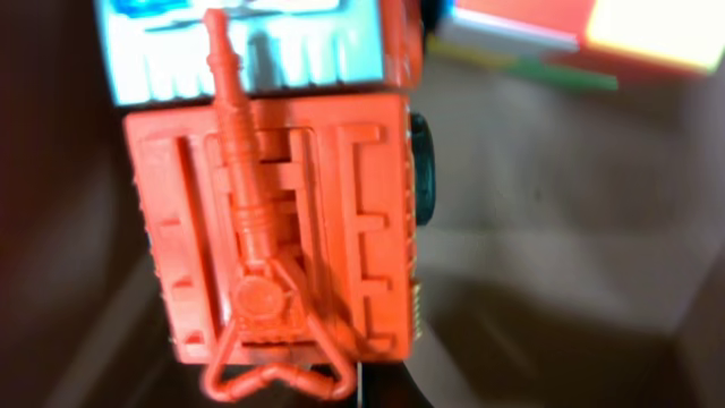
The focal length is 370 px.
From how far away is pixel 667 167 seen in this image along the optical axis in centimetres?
12.1

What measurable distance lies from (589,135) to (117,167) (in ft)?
0.53

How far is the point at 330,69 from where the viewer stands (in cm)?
6.0

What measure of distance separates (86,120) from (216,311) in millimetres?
101

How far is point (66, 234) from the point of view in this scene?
0.14 m

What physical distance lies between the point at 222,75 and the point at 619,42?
0.07 metres

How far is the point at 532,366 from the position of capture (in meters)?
0.14

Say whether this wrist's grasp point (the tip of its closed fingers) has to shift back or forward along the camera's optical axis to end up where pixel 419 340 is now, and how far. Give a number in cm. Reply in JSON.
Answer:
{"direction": "forward", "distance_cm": 4.8}

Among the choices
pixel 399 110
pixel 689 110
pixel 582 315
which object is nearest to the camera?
pixel 399 110

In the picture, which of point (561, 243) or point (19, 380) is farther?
point (19, 380)

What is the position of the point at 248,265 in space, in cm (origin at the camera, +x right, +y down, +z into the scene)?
(-1.9, 1.0, 6.2)

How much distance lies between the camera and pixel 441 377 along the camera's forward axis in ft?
0.48

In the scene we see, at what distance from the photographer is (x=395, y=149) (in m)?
0.06

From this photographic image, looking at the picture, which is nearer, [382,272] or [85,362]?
[382,272]

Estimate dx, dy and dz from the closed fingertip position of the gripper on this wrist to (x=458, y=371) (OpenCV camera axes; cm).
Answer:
(3.9, 3.3, 5.1)

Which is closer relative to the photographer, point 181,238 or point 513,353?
point 181,238

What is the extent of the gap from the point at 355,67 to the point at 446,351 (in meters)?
0.12

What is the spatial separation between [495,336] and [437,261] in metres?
0.04

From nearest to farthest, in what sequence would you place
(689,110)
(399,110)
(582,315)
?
(399,110)
(689,110)
(582,315)

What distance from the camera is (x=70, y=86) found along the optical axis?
0.12 meters

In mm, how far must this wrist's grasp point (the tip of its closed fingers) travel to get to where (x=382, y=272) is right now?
36

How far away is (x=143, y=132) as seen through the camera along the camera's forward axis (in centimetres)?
6.4

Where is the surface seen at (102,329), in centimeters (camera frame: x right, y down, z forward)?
(-10.7, 5.1, 14.9)

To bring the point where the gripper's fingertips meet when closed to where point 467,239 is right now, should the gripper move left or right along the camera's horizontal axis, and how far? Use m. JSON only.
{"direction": "right", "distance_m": 0.038}

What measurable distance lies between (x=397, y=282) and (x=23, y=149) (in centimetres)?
14.6

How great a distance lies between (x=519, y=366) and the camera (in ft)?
0.47

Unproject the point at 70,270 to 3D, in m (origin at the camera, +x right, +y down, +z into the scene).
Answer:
(-0.114, 0.026, 0.143)
